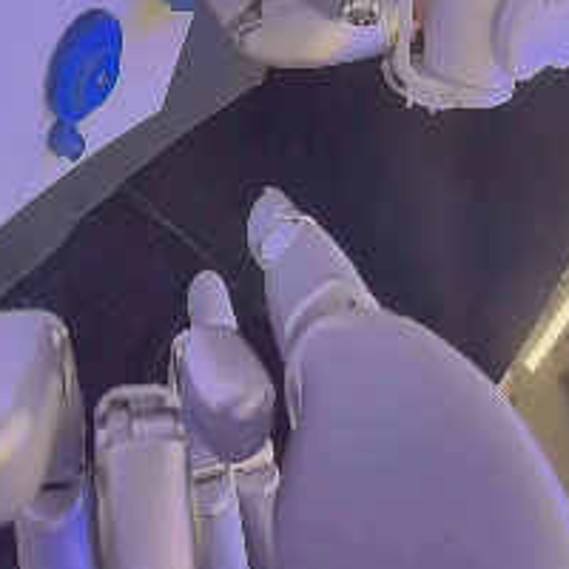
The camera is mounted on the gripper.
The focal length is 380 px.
measured depth of pixel 157,35: 29.6 cm.
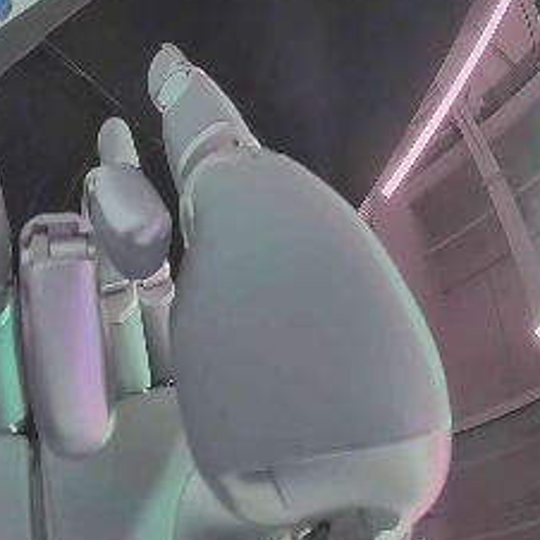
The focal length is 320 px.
measured depth of pixel 280,120: 109.3 cm.
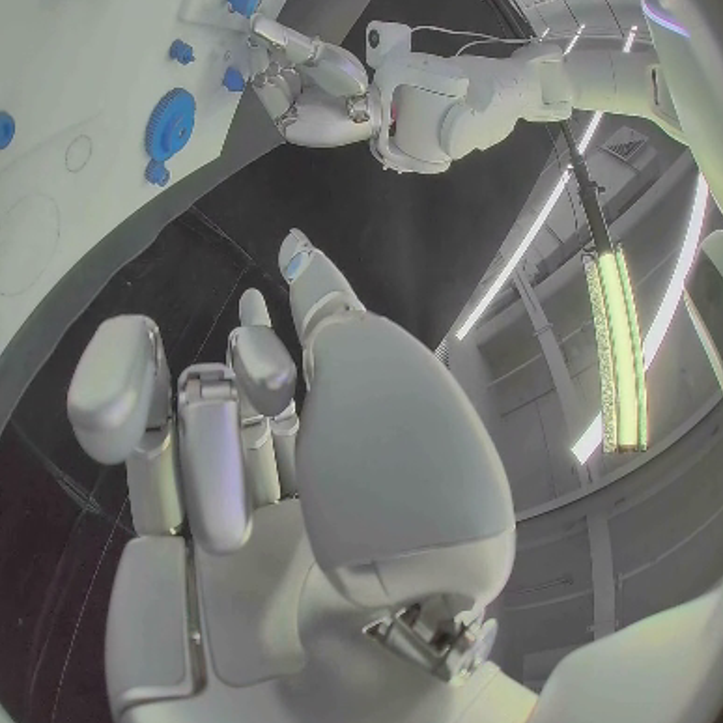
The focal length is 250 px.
measured depth of pixel 170,107: 12.8 cm.
